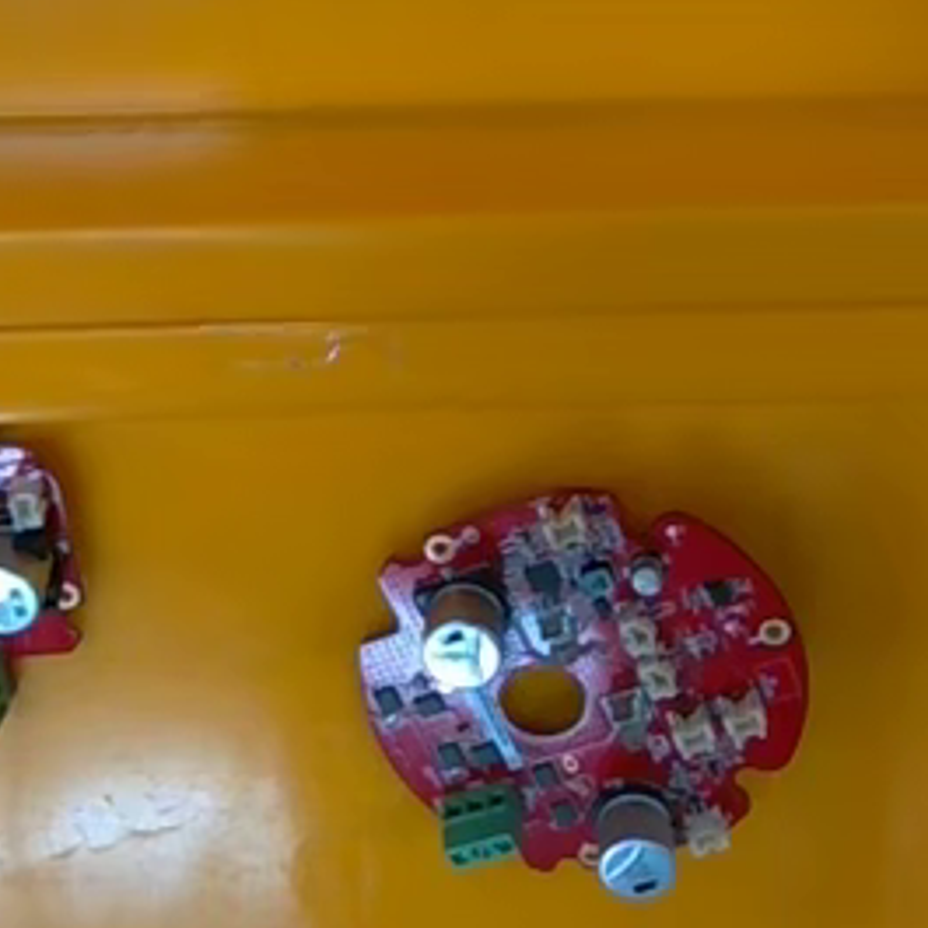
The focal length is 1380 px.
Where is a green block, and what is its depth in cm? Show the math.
Location: (471, 824)
Opposite edges: (442, 826), (520, 826)
Size in pixels = 520 - 442 = 78 px
Real size ≈ 1.7 cm
Distance from the camera = focal length × real size / size in pixels = 1380 × 1.7 / 78 = 30.1 cm
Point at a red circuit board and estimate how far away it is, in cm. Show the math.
Location: (681, 660)
Opposite edges: (368, 698), (803, 656)
Size in pixels = √((803 - 368)² + (698 - 656)²) = 437 px
Real size ≈ 9.0 cm
Distance from the camera = focal length × real size / size in pixels = 1380 × 9.0 / 437 = 28.4 cm
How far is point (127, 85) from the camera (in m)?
0.26
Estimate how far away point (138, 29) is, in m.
0.25
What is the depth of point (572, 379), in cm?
20.6
